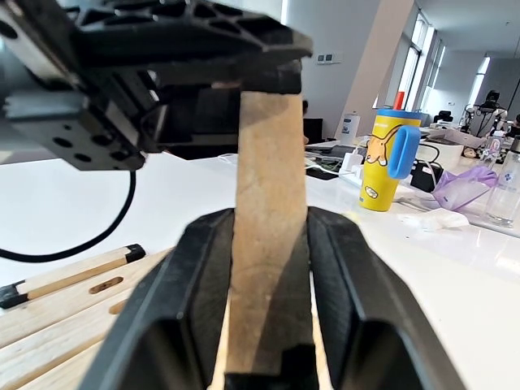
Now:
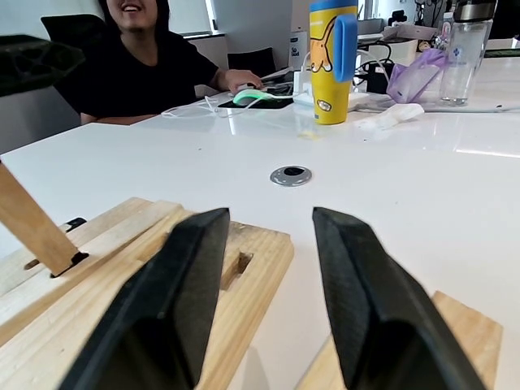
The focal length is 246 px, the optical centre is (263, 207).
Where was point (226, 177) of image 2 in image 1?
hidden
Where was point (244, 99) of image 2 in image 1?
hidden
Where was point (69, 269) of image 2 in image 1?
hidden
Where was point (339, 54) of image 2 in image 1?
[397, 155]
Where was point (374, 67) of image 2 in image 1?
[422, 166]
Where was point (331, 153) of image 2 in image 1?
[374, 243]
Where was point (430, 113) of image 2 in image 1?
[474, 226]
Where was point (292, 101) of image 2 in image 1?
[337, 176]
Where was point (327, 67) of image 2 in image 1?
[383, 162]
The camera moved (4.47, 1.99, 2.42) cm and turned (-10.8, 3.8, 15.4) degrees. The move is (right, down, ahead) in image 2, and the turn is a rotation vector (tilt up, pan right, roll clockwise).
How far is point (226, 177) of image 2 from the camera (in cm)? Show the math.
Same point in image 1: hidden, so can't triangulate
Depth by eye ≈ 36.4 cm
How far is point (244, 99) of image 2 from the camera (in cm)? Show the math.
Same point in image 1: hidden, so can't triangulate
Depth by eye ≈ 76.2 cm
